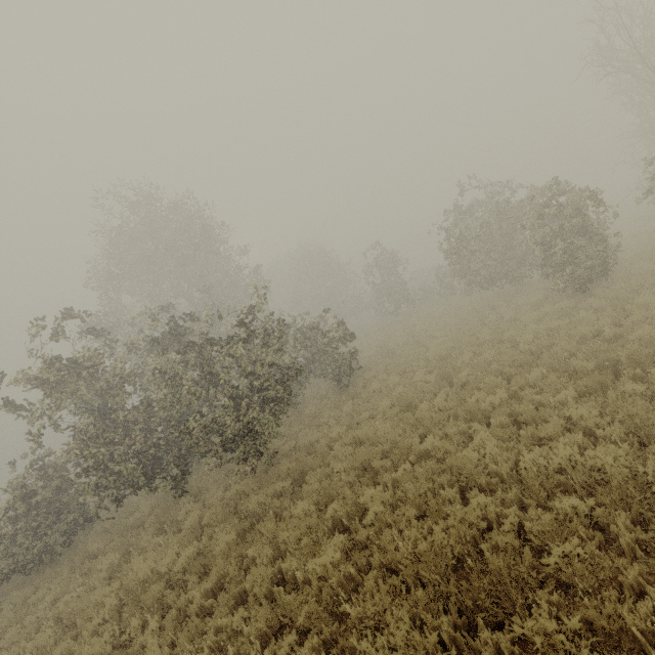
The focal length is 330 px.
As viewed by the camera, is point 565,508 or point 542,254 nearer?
point 565,508

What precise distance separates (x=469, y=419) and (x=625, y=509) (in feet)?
12.5

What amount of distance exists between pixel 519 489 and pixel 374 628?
309cm

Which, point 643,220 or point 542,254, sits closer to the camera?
point 542,254

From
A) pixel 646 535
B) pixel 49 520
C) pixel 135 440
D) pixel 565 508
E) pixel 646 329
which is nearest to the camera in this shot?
pixel 646 535

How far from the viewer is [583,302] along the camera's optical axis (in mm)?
11938

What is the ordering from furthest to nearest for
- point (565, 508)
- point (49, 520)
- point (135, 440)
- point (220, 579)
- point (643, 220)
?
point (643, 220)
point (49, 520)
point (135, 440)
point (220, 579)
point (565, 508)

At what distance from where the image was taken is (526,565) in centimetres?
390

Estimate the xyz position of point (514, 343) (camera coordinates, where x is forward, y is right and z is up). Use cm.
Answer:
(1209, 689, -59)

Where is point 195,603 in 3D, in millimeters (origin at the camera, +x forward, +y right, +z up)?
(6270, -2518, -5280)

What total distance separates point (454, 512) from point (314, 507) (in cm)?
321

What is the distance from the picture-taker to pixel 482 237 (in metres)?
20.5

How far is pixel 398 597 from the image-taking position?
173 inches

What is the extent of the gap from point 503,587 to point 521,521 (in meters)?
1.07

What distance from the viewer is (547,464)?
5.42m

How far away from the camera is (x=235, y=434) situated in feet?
31.1

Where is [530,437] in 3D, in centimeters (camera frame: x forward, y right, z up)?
(660, 410, -222)

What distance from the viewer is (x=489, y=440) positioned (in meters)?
7.02

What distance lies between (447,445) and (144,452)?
10.4m

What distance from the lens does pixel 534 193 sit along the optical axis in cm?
1656

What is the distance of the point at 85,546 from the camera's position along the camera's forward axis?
417 inches

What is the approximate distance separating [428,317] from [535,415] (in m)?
17.0

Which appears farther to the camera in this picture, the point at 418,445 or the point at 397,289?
the point at 397,289
